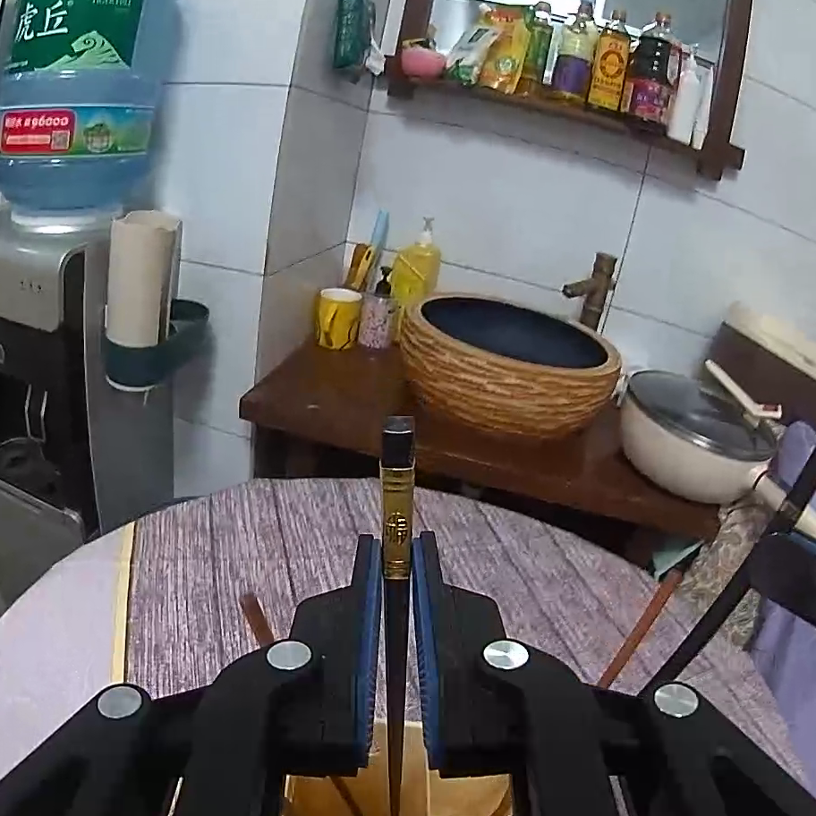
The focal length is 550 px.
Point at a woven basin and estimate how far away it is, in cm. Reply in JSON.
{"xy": [507, 369], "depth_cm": 76.6}
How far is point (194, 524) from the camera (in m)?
0.557
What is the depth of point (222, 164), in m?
0.758
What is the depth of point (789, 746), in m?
0.376
